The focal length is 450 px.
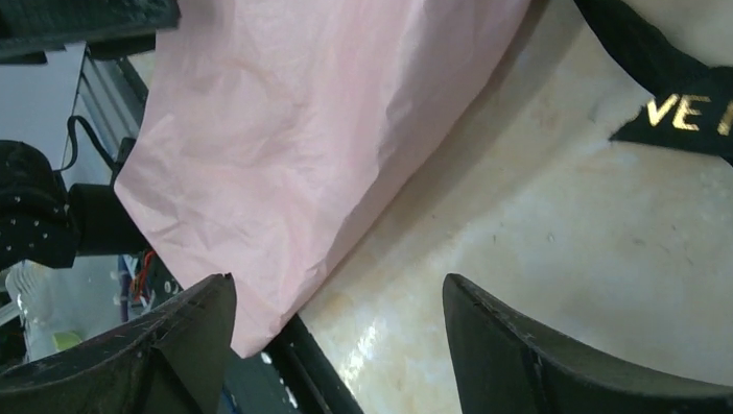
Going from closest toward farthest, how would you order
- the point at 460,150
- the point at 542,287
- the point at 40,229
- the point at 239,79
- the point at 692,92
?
the point at 692,92 → the point at 542,287 → the point at 460,150 → the point at 239,79 → the point at 40,229

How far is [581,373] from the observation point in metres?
0.071

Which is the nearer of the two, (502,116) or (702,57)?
(702,57)

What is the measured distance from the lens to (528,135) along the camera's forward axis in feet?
0.583

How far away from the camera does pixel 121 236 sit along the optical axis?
0.366 metres

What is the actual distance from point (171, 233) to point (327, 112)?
134 mm

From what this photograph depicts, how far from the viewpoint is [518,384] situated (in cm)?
8.0

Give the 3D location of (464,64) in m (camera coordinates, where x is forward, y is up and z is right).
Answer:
(0.148, 0.046, 0.031)

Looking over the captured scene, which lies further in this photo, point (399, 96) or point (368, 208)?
point (368, 208)

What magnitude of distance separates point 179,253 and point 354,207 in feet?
0.444

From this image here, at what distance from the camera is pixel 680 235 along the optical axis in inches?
5.65

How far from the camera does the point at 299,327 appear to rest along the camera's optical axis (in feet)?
0.892

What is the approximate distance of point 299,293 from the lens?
0.222 meters

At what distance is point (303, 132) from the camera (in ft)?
0.653

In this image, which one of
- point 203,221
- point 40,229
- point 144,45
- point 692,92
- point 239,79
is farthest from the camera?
point 40,229

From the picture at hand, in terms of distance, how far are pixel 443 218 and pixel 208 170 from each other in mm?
128

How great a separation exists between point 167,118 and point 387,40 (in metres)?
0.158

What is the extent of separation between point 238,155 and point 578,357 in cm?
18.7

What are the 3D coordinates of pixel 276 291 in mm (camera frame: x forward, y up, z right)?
(234, -44, -48)

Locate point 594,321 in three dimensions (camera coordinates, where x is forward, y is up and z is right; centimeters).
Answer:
(15.9, -4.0, 8.0)

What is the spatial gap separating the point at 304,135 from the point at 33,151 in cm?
26.7

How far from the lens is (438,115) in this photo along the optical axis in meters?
0.159

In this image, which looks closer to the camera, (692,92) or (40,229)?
(692,92)
